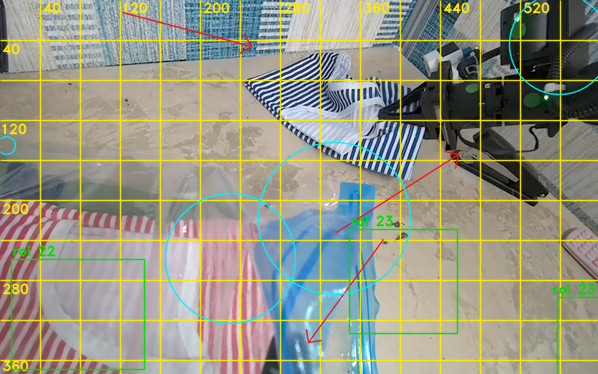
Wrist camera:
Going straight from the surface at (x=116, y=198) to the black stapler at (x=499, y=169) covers 57.7 cm.
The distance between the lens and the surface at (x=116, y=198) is 31.5 cm.
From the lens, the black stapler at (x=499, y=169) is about 53.0 cm away.
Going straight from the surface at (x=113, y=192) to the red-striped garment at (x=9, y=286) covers 12.1 cm.
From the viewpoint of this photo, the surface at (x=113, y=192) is 32.4 cm away.
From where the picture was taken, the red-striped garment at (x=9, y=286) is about 22.2 cm away.
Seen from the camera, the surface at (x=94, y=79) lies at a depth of 42.7 cm.
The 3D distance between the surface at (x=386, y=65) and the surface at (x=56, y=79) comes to 62.8 cm.
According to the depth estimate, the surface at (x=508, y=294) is 40.3 cm from the camera.
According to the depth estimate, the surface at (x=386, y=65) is 69.9 cm from the camera.
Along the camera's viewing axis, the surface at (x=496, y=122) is 37.1 cm out.
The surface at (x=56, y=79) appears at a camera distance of 40.9 cm.
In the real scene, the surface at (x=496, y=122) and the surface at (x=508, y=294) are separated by 20.7 cm, point to point.
